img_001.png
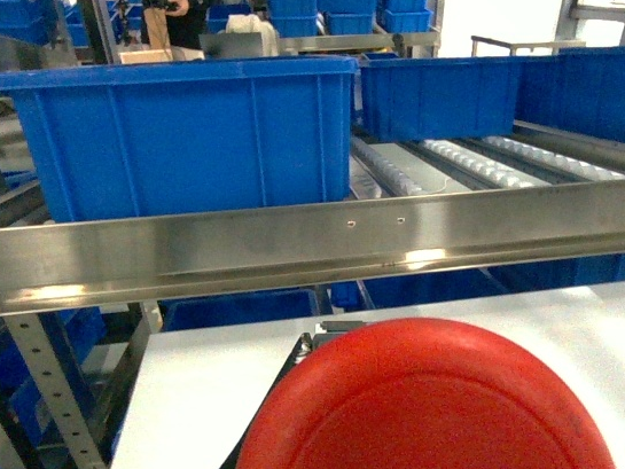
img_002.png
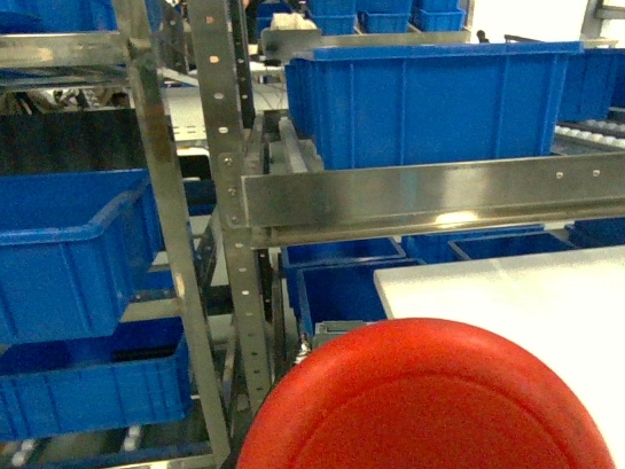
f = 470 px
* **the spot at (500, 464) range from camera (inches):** 2.6
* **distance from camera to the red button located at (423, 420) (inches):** 2.7
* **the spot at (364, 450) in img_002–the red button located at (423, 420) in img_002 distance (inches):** 0.4
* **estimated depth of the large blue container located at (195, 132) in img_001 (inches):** 19.3
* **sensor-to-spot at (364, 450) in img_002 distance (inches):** 2.7
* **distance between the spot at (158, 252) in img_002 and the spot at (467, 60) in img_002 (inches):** 24.2
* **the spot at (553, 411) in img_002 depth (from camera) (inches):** 2.5
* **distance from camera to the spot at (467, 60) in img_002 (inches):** 21.9
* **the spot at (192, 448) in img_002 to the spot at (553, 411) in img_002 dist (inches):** 43.6
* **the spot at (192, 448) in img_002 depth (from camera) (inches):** 40.6
